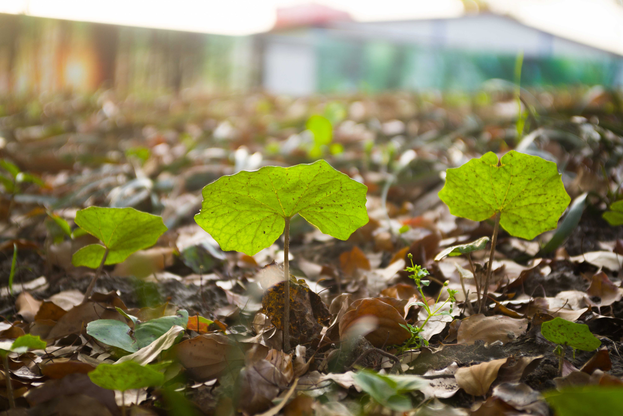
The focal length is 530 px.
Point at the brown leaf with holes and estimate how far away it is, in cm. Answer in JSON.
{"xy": [299, 310], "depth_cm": 26.2}
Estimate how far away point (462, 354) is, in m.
0.25
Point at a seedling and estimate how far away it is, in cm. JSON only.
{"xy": [275, 204], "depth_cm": 24.3}
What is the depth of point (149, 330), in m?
0.25
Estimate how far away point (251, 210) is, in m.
0.25
